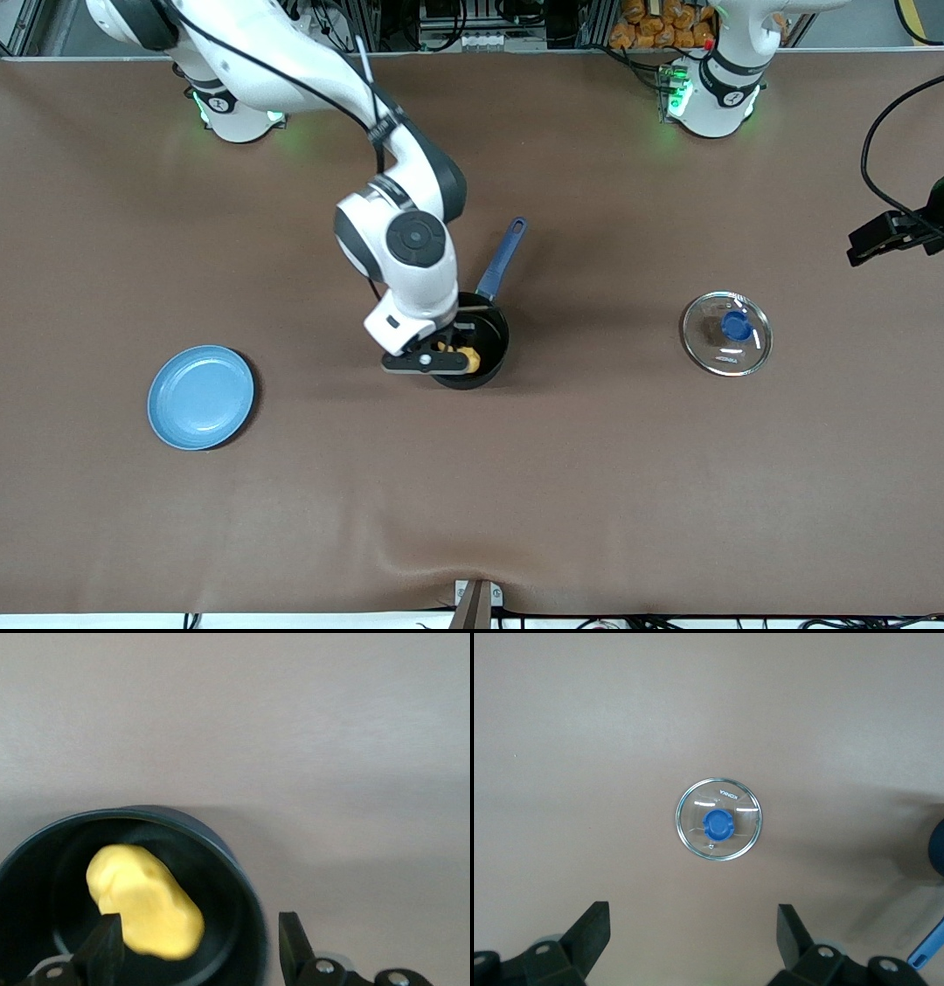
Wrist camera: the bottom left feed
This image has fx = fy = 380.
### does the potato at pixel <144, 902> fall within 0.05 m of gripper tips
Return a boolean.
False

